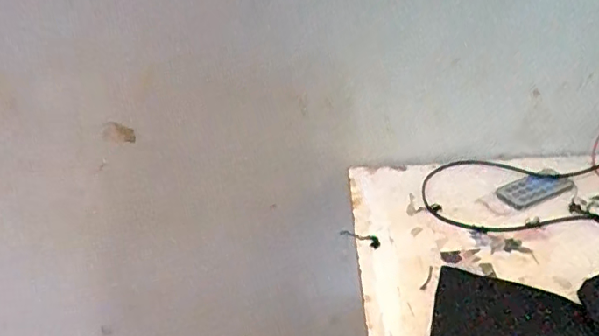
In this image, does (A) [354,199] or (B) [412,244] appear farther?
(A) [354,199]

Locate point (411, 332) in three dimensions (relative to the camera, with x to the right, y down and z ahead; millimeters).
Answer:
(94, 139, 444)

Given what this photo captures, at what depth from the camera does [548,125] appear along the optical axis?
1.997 feet

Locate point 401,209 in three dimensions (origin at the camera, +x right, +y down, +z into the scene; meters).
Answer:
(0.112, 0.045, 0.575)

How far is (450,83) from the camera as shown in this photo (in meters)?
0.591

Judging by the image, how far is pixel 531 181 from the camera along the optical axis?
584 mm

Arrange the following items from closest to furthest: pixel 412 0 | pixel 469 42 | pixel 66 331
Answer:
pixel 412 0
pixel 469 42
pixel 66 331

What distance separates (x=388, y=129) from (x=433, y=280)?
0.645ft

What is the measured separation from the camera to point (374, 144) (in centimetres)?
62.4

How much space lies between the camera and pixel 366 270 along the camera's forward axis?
1.680 ft

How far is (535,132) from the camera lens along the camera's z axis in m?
0.615

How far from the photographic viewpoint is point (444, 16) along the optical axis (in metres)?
0.535

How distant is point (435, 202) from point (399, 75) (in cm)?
14.4

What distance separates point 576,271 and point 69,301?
0.699 m

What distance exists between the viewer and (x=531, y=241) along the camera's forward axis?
51.8 cm

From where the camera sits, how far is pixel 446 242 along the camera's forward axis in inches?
20.76

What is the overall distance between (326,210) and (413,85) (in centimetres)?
21.7

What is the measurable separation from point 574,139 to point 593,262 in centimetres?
18.2

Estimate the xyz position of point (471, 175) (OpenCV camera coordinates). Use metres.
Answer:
(0.198, 0.009, 0.606)

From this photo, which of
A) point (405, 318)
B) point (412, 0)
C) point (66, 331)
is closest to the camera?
point (405, 318)

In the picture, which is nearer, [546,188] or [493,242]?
[493,242]

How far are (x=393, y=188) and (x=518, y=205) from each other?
13.4 cm

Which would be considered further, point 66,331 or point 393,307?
point 66,331
